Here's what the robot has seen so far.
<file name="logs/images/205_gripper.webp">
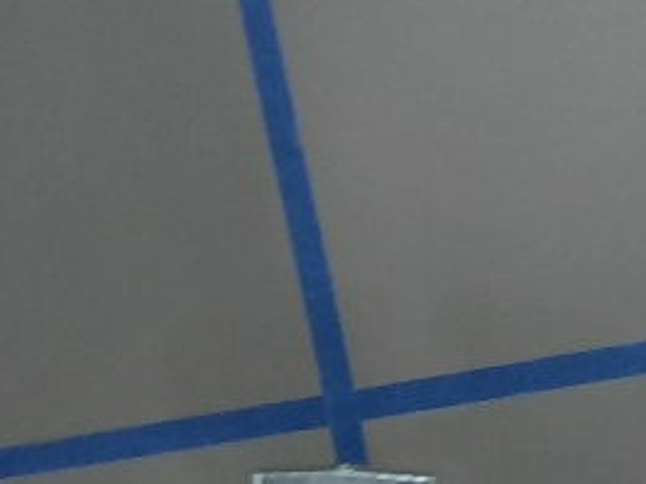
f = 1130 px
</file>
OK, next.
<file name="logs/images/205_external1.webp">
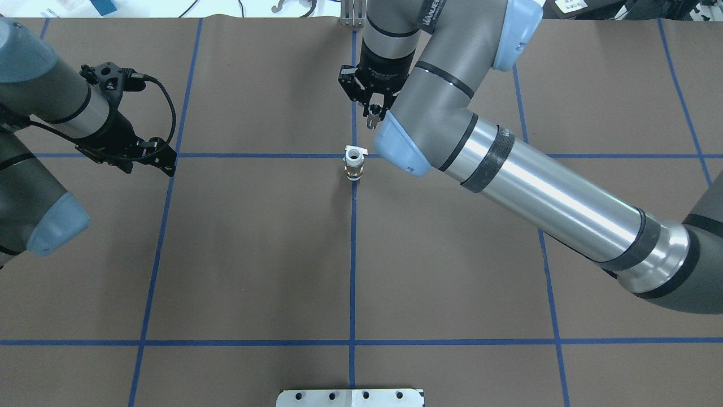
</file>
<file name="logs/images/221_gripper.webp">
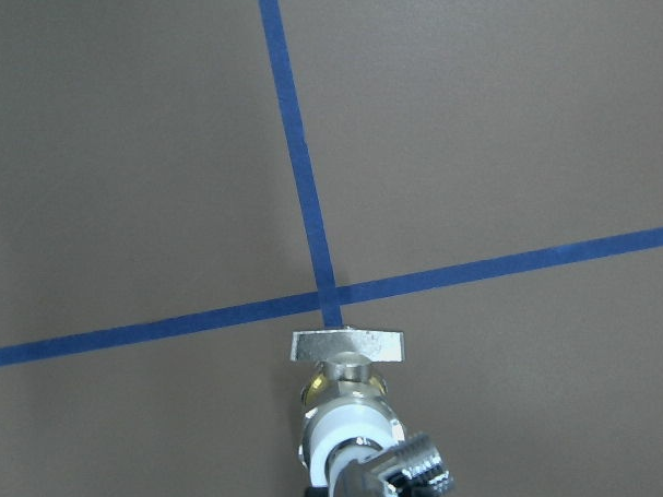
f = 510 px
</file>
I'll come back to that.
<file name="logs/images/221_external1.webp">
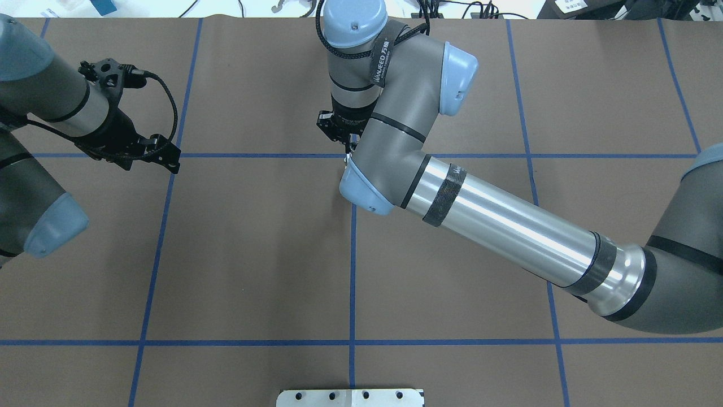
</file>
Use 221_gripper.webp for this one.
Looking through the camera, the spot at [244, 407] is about 27.4 cm away.
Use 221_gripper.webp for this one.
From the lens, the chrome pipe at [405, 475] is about 15.1 cm away.
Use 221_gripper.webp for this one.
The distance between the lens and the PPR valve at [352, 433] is 18.9 cm.
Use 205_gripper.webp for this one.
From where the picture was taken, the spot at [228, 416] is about 37.1 cm away.
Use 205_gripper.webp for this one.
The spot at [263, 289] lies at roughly 36.5 cm from the camera.
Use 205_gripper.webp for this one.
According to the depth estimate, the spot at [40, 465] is 38.2 cm from the camera.
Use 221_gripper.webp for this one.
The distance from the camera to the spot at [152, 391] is 27.4 cm.
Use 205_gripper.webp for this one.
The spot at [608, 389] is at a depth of 35.1 cm.
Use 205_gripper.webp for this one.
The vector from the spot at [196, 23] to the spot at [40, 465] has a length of 15.3 cm.
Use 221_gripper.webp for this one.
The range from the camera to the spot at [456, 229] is 27.1 cm.
